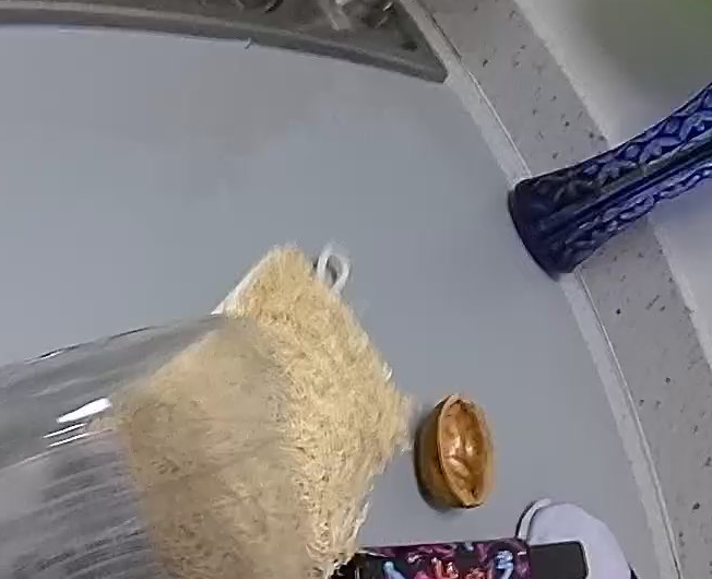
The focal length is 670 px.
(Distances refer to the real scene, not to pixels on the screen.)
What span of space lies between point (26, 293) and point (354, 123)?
17.8 cm

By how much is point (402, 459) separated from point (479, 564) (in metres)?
0.044

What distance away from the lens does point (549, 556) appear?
216mm

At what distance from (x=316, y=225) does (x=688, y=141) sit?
0.678ft

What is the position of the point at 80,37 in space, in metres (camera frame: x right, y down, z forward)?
(-0.082, -0.085, 0.195)

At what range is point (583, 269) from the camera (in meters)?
0.410

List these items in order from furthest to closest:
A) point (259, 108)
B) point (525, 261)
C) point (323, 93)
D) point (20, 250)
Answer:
point (525, 261), point (323, 93), point (259, 108), point (20, 250)

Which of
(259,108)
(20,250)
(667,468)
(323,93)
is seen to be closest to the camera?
(20,250)

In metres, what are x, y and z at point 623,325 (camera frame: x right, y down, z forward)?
(0.168, 0.014, 0.399)

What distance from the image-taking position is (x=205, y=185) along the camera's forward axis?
0.662 ft

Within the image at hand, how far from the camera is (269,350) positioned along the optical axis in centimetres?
16.0

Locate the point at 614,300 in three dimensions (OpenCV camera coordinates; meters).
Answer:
(0.163, 0.000, 0.401)

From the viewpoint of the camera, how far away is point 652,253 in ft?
1.257

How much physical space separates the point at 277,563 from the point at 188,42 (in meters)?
0.186

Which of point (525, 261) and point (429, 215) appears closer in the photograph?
point (429, 215)

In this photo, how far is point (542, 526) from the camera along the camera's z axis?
245 mm

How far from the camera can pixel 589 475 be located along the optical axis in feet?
1.030

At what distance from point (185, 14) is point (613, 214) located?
22.9 centimetres

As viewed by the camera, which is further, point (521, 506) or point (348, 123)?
point (348, 123)

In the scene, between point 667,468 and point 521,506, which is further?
point 667,468

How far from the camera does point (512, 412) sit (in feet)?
0.910

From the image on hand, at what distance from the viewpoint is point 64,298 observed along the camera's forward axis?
0.487 ft

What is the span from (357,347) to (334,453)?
38mm
